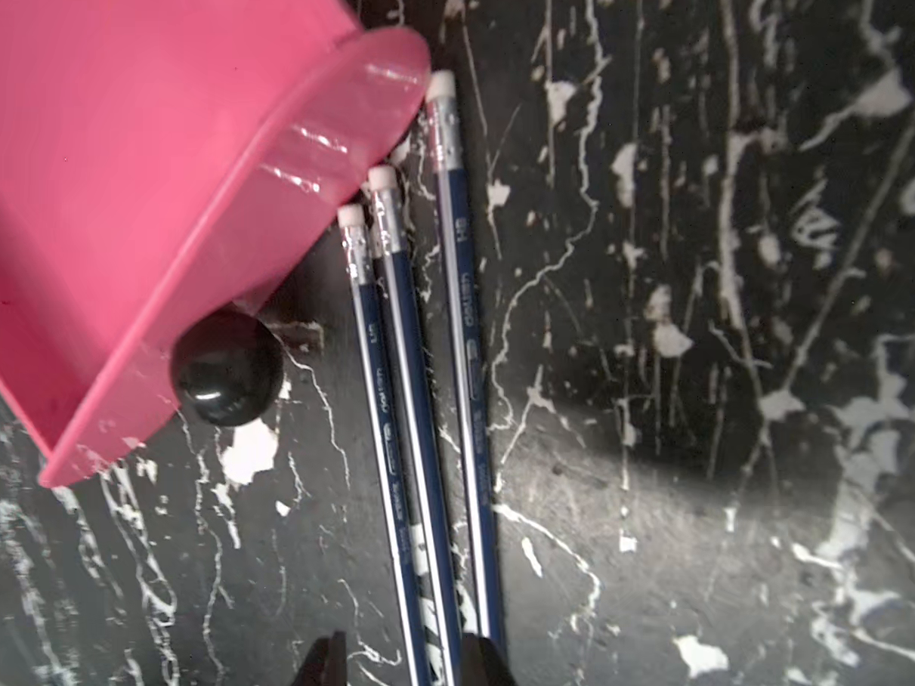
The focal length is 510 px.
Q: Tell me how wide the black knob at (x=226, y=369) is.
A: Roughly 2.8 cm
